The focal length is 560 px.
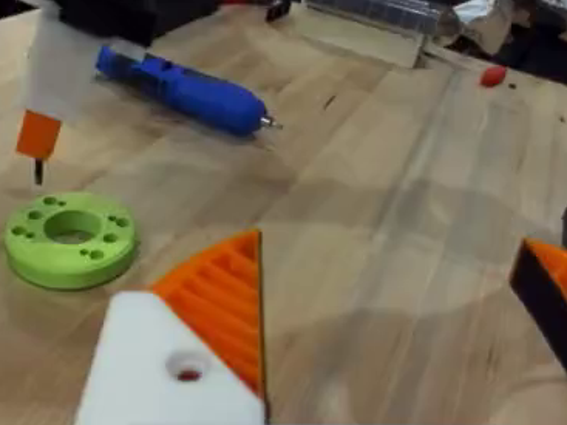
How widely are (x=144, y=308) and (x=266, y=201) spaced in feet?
1.170

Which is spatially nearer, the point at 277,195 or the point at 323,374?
the point at 323,374

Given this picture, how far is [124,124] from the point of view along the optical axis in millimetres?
558

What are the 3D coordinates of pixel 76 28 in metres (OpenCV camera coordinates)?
(-0.105, -0.093, 0.283)

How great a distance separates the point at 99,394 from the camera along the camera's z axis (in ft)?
0.370

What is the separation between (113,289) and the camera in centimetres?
37.5

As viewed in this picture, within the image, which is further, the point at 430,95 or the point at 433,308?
the point at 430,95

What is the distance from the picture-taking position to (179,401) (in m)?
0.114

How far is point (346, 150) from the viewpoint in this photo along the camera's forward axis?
0.599 metres

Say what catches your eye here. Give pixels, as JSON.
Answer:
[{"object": "small dark screw", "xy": [36, 175]}]

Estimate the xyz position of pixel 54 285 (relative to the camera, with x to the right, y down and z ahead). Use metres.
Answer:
(-0.150, 0.048, 0.361)

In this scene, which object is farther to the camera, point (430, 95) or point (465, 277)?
point (430, 95)

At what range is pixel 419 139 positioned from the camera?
651 millimetres

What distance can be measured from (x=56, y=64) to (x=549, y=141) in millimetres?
613

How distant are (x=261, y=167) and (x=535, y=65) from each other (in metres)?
0.848

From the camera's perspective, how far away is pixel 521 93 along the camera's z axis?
0.832 meters

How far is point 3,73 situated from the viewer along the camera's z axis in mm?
597

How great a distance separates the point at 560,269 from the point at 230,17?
77.6 cm
